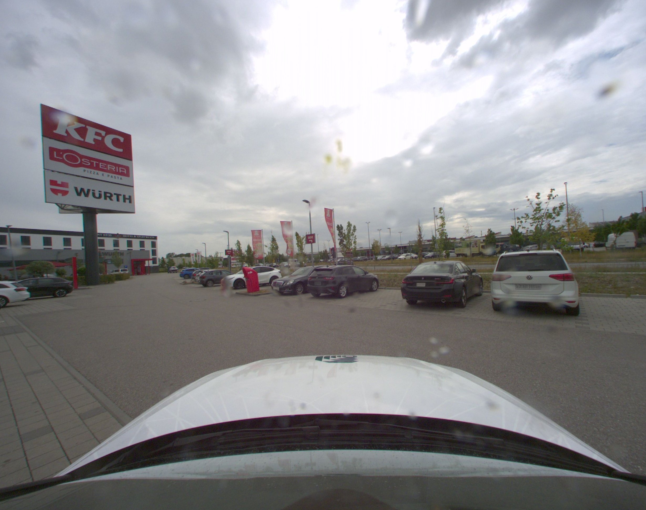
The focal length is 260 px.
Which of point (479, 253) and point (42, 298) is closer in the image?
point (42, 298)

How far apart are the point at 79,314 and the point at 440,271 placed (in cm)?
1374

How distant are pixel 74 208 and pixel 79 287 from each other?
10.9m

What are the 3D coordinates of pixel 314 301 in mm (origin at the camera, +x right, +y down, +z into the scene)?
(-338, 1924, 10560)

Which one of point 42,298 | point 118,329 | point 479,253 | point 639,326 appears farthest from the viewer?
point 479,253

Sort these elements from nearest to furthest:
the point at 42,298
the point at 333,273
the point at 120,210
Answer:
1. the point at 333,273
2. the point at 42,298
3. the point at 120,210

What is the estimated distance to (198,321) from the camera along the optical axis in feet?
25.0

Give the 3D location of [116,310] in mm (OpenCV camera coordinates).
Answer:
(-8808, 2331, 11279)

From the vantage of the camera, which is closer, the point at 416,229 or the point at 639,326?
the point at 639,326

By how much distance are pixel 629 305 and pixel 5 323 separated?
770 inches

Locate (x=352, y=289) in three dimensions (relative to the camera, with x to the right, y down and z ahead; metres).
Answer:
(1.42, 1.61, 11.84)

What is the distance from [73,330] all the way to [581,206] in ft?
154

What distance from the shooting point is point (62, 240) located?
80841mm

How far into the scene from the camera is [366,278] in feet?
41.7

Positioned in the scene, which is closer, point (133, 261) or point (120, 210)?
point (120, 210)

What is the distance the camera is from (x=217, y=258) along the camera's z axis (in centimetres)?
6601

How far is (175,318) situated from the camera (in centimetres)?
848

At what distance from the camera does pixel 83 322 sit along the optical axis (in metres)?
8.64

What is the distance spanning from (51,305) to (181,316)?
11.5 metres

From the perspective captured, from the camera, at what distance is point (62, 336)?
22.0ft

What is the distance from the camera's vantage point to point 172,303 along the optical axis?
12.6m

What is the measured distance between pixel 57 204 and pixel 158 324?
33.2m

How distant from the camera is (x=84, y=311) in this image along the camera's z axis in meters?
11.3
